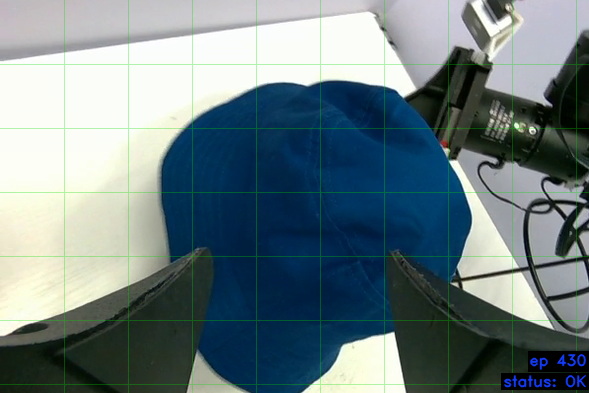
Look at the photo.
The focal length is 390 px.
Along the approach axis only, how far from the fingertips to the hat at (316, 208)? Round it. Still 4 centimetres.
